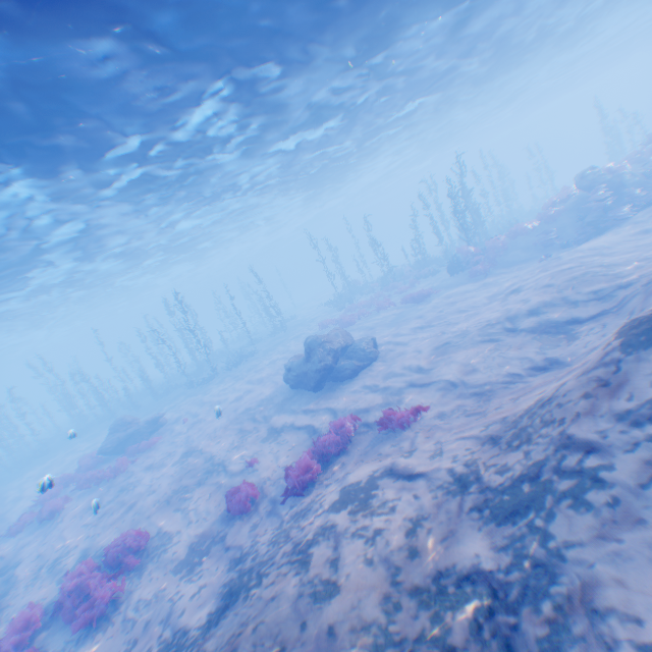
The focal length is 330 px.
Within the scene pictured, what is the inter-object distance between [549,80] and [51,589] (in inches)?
2281

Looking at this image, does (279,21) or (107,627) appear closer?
(107,627)

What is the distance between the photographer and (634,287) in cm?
870

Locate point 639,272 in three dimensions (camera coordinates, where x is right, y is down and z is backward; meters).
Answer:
(9.36, -1.60, -9.74)

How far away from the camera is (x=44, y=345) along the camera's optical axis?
66.8 meters

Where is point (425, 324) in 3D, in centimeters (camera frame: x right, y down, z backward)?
(545, -8, -1788)

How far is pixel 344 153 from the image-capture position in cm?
2814

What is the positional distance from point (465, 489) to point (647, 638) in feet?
7.98

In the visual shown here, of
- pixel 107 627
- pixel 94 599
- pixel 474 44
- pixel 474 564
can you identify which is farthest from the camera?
pixel 474 44

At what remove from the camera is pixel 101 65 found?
866 cm

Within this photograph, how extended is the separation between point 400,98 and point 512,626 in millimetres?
25577

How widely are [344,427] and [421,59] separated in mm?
18945

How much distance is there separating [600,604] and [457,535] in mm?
1612

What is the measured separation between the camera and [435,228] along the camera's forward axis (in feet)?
97.8

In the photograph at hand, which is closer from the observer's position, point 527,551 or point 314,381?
point 527,551

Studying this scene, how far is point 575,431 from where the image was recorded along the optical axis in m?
4.13

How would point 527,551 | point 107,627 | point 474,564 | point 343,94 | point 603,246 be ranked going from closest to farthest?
point 527,551
point 474,564
point 107,627
point 603,246
point 343,94

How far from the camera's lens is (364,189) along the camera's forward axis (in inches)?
2263

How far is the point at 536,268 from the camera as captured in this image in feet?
53.9

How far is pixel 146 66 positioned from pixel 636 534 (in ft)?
45.7

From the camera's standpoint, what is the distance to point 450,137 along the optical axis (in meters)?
44.8

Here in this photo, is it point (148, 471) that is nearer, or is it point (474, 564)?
point (474, 564)

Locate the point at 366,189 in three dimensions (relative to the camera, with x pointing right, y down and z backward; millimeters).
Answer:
(7252, -24510, -58750)
